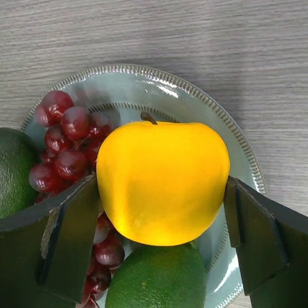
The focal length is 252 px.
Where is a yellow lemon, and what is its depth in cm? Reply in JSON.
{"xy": [156, 161], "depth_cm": 12.0}
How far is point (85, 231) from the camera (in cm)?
11.5
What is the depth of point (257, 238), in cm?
9.4
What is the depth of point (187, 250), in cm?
17.1
